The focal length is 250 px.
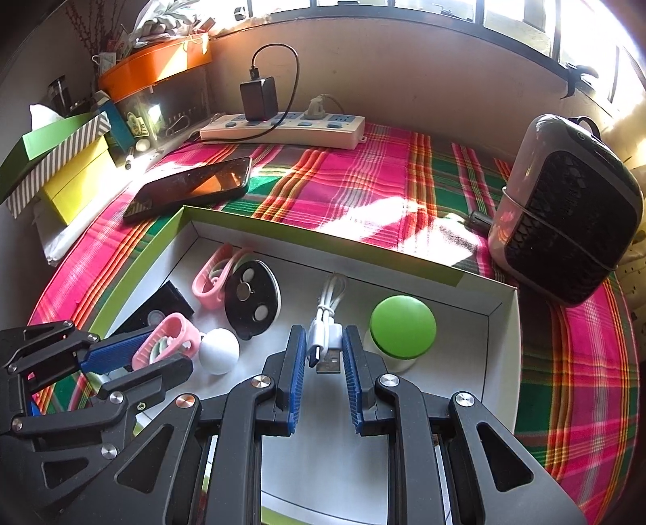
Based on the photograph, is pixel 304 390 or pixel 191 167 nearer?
pixel 304 390

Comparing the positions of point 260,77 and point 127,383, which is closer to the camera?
point 127,383

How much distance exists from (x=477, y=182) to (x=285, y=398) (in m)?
0.306

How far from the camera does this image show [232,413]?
0.061 m

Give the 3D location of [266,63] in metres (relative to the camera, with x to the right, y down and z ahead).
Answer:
(-0.104, -0.400, 0.346)

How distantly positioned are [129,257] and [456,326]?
280 millimetres

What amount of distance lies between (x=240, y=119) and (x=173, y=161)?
0.126m

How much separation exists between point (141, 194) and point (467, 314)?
353 mm

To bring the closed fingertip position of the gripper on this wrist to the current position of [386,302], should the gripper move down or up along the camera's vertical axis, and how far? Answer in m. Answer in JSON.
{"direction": "up", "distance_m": 0.021}

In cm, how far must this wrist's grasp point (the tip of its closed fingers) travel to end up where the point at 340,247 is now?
5.3

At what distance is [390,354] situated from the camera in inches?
4.07

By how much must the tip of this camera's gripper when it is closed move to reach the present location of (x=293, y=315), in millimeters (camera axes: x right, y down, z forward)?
(-18, -10, 19)

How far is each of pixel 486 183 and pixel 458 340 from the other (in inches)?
8.83

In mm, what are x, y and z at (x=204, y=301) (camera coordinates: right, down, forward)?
(-72, 19, 142)

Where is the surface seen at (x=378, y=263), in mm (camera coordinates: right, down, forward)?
(33, -5, 141)

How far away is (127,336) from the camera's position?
104 mm

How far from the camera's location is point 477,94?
0.833ft

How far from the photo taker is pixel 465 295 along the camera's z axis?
0.434 ft

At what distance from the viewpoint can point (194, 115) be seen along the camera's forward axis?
16.12 inches

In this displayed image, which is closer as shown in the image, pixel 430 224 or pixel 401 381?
pixel 401 381

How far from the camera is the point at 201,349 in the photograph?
0.372 feet

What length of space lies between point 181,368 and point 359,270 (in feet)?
0.381

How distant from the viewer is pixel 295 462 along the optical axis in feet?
0.322

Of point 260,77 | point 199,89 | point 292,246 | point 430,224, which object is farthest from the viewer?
point 199,89

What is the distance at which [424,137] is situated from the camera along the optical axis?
1.052 ft

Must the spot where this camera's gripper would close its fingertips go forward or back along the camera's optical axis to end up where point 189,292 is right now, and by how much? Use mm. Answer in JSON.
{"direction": "forward", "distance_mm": 31}

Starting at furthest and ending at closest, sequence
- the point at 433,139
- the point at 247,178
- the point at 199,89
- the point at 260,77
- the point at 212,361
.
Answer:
the point at 199,89 → the point at 433,139 → the point at 260,77 → the point at 247,178 → the point at 212,361
